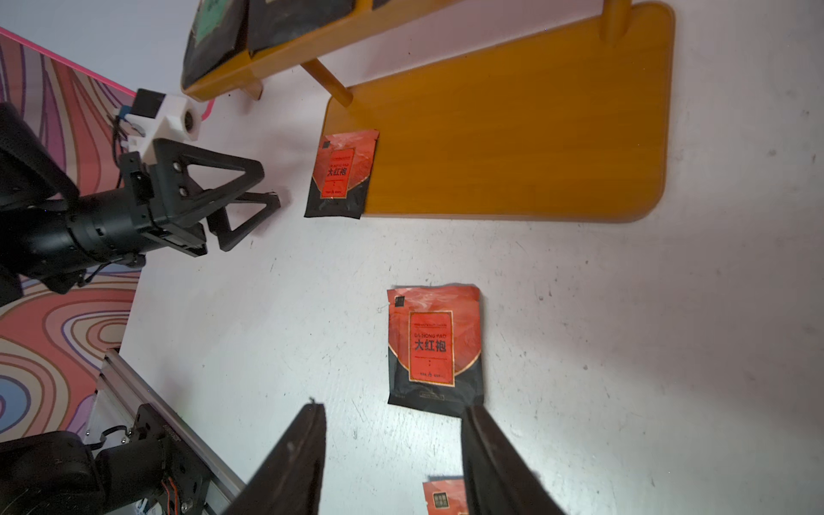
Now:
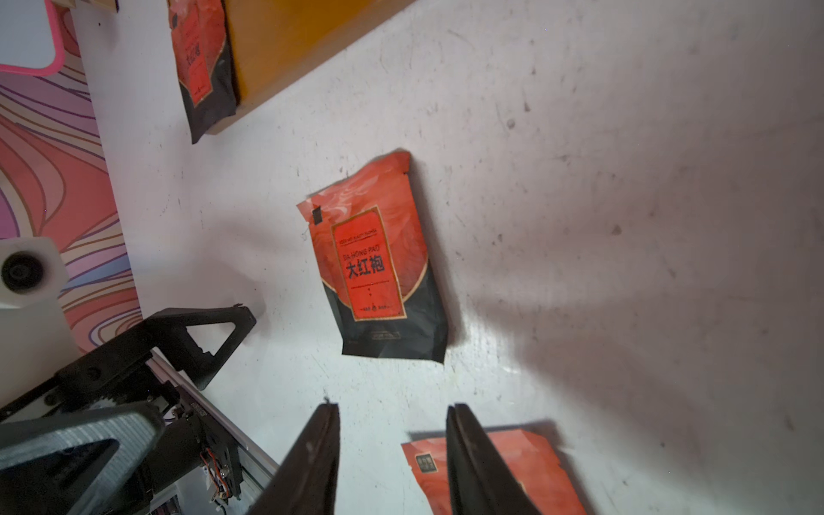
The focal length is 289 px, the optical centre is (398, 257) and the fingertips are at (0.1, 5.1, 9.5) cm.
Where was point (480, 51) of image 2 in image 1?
[530, 258]
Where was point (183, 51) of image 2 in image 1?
[327, 164]
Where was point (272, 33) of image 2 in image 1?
[406, 191]
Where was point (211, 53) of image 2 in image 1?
[354, 179]
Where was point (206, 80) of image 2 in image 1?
[342, 190]
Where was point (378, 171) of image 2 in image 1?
[459, 292]
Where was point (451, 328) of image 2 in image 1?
[484, 400]
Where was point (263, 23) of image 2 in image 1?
[401, 183]
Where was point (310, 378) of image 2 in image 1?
[343, 420]
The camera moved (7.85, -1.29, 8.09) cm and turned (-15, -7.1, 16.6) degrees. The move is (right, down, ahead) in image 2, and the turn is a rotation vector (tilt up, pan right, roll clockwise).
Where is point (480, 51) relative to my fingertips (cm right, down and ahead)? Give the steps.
Same point in image 1: (530, 258)
Lens distortion: small
Corrected for the turn = (530, 258) rotated by (15, 7.1, -16.6) degrees = (567, 130)
Disparity in x = 567 - 480 = 87 px
Pixels from centre = 567 - 398 = 169 px
Depth = (focal length · move right - pixels from centre · move ahead) / disparity = (289 · 7.85 - 169 · 8.09) / 87 = (2268.65 - 1367.21) / 87 = 901.44 / 87 = 10.4 cm
Right of the camera ≈ 2.9 cm
Down from the camera ≈ -7.0 cm
Offset = (right, down, depth) - fingertips = (2.9, -7.0, 10.4) - (0.1, 5.1, 9.5) = (2.8, -12.1, 0.9) cm
Between the fingers? no
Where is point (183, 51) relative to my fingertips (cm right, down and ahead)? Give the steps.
Same point in image 1: (327, 164)
Lens distortion: small
Corrected for the turn = (327, 164) rotated by (15, 7.1, -16.6) degrees = (321, 99)
Disparity in x = 321 - 183 = 138 px
Pixels from centre = 321 - 398 = -77 px
Depth = (focal length · move right - pixels from centre · move ahead) / disparity = (289 · 7.85 - (-77) · 8.09) / 138 = (2268.65 - (-622.93)) / 138 = 2891.58 / 138 = 21.0 cm
Right of the camera ≈ -15.7 cm
Down from the camera ≈ -14.0 cm
Offset = (right, down, depth) - fingertips = (-15.7, -14.0, 21.0) - (0.1, 5.1, 9.5) = (-15.8, -19.1, 11.5) cm
Between the fingers? no
